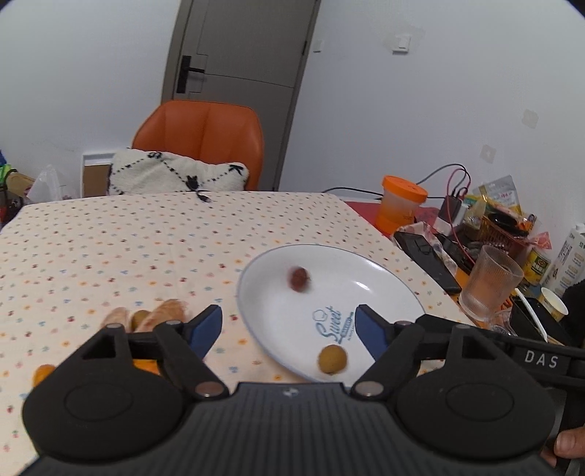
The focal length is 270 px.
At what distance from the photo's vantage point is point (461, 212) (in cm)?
62.1

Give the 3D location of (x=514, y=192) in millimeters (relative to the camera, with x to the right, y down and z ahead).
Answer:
(630, -147, 564)

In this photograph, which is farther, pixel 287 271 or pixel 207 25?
pixel 207 25

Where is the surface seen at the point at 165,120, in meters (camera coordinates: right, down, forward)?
(-0.433, -0.430, 0.803)

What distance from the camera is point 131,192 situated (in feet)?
2.335

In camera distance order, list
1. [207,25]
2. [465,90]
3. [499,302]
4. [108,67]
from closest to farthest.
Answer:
[499,302], [465,90], [108,67], [207,25]

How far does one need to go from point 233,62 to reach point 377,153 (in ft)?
3.352

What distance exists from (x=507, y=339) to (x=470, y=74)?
0.985 meters

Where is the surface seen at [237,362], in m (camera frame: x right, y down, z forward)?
(-0.047, 0.103, 0.220)

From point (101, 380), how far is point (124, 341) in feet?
0.085

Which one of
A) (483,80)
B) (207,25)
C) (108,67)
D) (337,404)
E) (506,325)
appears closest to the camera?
(337,404)

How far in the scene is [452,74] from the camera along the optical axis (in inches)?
28.10

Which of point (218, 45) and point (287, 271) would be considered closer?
point (287, 271)

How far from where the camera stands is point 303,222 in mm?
490

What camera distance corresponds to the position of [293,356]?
9.04 inches

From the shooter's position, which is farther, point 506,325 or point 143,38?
point 143,38

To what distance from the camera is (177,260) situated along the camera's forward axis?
320 millimetres

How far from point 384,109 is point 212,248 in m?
1.039

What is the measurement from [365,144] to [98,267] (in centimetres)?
117.8

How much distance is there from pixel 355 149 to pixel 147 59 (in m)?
1.263

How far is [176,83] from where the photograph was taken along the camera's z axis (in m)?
1.264

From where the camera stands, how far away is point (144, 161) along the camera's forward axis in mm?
721

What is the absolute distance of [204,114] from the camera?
0.854 m
